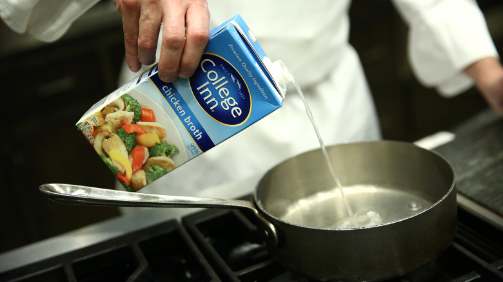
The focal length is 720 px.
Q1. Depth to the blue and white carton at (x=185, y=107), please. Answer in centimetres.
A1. approximately 72.4 centimetres

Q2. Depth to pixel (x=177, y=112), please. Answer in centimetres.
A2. approximately 72.5 centimetres

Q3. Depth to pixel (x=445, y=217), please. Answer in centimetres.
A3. approximately 68.7 centimetres

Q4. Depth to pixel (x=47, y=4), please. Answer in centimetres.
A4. approximately 91.3 centimetres

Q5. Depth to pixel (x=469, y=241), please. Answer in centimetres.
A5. approximately 75.3 centimetres

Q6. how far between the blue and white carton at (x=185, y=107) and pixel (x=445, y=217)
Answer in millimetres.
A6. approximately 274 millimetres

